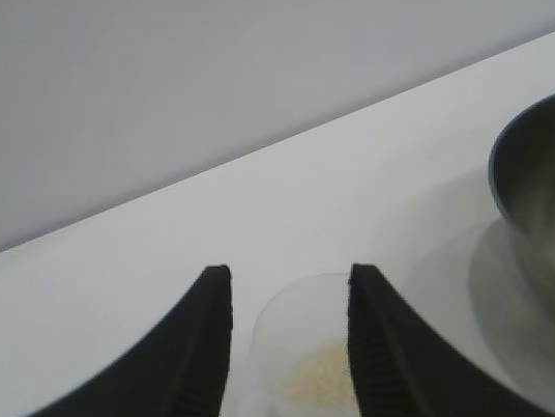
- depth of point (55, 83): 401 millimeters.
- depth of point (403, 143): 468 millimeters.
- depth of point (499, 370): 281 millimeters.
